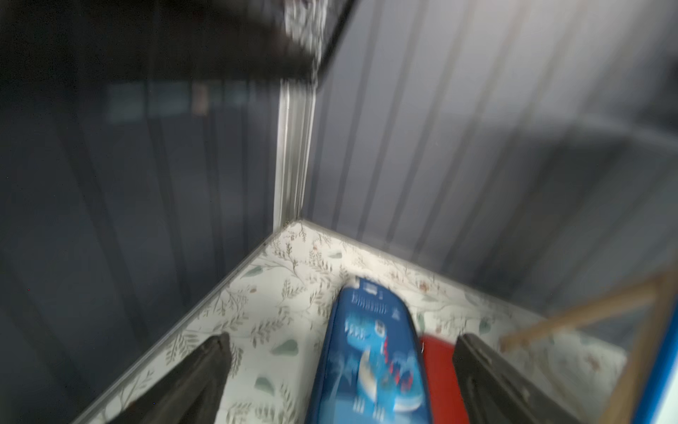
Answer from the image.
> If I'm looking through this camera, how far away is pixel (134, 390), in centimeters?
Around 21.4 centimeters.
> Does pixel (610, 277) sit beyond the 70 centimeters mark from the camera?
No.
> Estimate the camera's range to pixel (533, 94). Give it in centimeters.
Around 30.5 centimeters.
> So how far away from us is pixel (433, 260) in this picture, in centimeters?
Around 45.0 centimeters.
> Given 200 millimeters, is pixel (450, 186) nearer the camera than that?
No.
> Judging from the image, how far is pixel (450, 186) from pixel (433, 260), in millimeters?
Around 142 millimeters.
